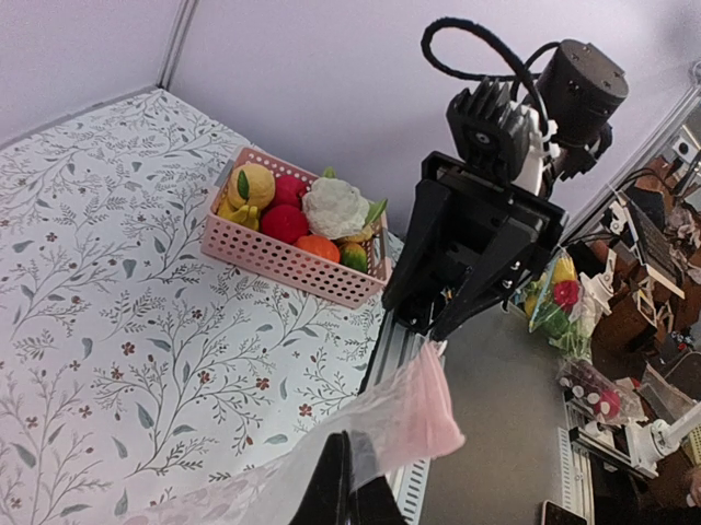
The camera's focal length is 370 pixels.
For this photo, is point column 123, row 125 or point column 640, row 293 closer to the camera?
point column 123, row 125
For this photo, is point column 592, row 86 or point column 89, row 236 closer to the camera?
point column 592, row 86
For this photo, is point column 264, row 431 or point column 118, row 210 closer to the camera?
point column 264, row 431
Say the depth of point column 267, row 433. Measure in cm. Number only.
39.3
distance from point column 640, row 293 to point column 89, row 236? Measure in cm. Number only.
426.4
